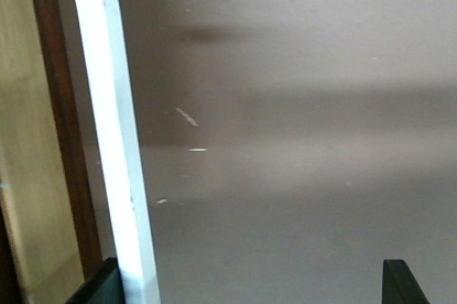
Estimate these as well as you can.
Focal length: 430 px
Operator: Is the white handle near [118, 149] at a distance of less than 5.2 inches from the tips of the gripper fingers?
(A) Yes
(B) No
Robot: A
